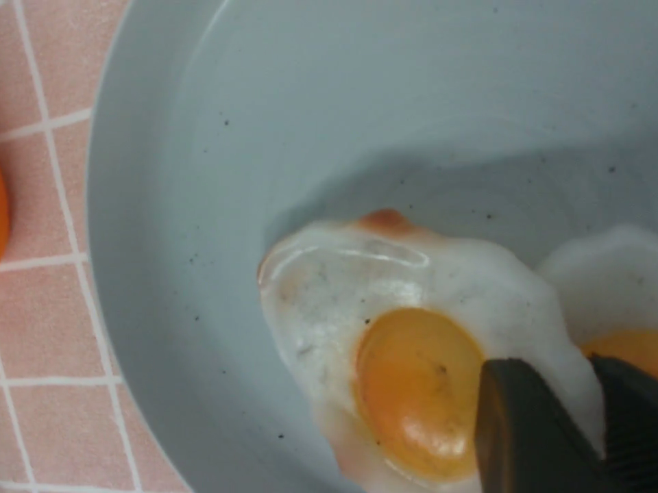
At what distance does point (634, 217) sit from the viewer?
0.433ft

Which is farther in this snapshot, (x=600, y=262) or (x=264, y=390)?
(x=264, y=390)

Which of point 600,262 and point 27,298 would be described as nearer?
point 600,262

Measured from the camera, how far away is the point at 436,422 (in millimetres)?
130

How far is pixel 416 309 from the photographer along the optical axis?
13.2 centimetres

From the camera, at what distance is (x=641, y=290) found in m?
0.13

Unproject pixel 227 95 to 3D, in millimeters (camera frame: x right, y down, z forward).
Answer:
(-26, -39, 161)

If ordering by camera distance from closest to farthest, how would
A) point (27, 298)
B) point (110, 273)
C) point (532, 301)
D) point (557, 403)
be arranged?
point (557, 403)
point (532, 301)
point (110, 273)
point (27, 298)

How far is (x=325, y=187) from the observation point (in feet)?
0.52

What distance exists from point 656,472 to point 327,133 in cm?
9.9

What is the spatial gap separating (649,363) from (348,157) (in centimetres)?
8.0

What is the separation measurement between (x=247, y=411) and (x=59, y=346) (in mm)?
74

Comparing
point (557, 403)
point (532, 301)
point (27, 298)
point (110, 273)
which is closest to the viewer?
point (557, 403)

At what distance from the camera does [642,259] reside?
0.13 m

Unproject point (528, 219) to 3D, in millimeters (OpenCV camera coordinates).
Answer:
(45, -6, 141)

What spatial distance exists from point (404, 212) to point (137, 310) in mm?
79

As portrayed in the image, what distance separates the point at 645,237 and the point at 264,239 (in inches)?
3.56

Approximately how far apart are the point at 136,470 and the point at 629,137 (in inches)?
6.91

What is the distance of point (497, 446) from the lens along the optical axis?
0.317 feet

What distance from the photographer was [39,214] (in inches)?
7.77

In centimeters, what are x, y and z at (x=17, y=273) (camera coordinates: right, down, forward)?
(-10.5, 0.9, 20.6)

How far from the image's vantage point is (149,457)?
20.2 centimetres

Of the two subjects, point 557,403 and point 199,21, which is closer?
point 557,403
